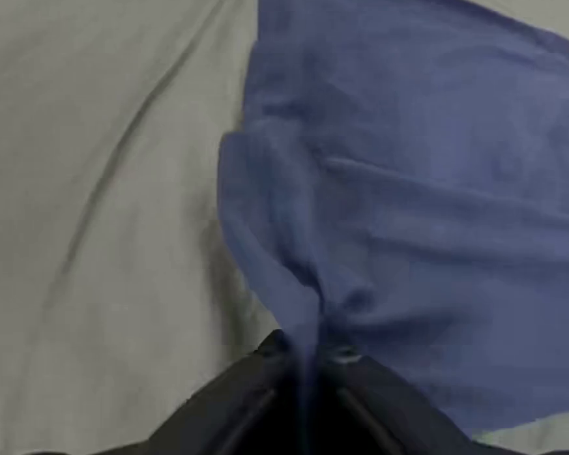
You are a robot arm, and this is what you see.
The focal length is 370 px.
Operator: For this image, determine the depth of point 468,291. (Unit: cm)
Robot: About 19.1 centimeters from the camera.
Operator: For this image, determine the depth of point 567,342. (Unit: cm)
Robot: About 18.6 centimeters from the camera.
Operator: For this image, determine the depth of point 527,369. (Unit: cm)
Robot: About 17.8 centimeters from the camera.
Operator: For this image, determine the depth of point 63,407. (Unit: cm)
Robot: About 13.0 centimeters from the camera.
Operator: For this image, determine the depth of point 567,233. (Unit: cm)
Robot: About 20.8 centimeters from the camera.
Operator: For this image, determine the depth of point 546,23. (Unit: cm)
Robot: About 34.6 centimeters from the camera.
